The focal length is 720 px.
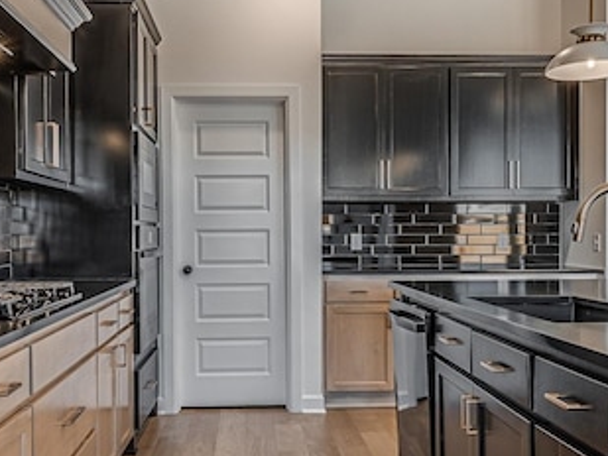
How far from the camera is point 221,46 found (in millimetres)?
4520

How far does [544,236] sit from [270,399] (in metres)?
2.34

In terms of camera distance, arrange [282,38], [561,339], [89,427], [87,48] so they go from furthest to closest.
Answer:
[282,38], [87,48], [89,427], [561,339]

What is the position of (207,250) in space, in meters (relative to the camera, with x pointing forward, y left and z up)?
(4.66, 0.64, -0.15)

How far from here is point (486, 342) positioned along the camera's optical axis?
2143mm

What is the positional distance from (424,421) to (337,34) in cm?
322

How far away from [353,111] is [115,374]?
259cm

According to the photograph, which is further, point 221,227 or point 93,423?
point 221,227

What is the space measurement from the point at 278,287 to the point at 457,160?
4.92 ft

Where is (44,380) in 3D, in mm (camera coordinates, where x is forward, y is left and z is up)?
(1925, 722, -425)

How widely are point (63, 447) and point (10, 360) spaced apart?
0.63 metres

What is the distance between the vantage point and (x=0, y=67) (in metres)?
2.52

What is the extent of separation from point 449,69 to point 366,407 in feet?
7.58

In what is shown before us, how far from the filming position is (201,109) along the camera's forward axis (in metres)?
4.64

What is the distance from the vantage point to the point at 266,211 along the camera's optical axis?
4.71 m

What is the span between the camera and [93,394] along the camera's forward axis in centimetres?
259

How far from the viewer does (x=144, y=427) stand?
3.98 m

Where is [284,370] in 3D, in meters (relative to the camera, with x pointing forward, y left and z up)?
(4.69, 0.14, -0.93)

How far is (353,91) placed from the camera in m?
4.87

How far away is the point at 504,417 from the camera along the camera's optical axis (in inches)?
79.6

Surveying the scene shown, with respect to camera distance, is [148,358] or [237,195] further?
[237,195]

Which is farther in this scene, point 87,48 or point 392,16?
point 392,16

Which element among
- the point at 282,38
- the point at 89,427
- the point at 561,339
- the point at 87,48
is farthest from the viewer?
the point at 282,38
